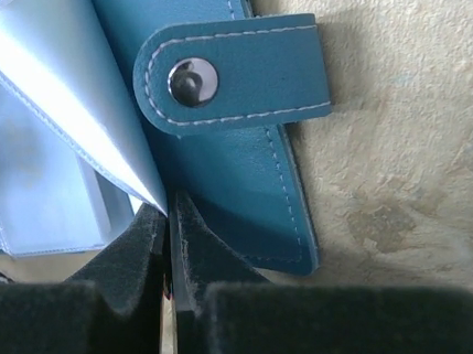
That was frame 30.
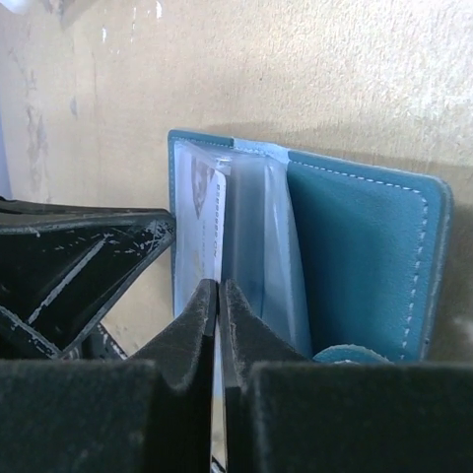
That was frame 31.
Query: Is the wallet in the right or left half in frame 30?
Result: left
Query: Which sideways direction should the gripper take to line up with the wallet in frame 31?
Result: right
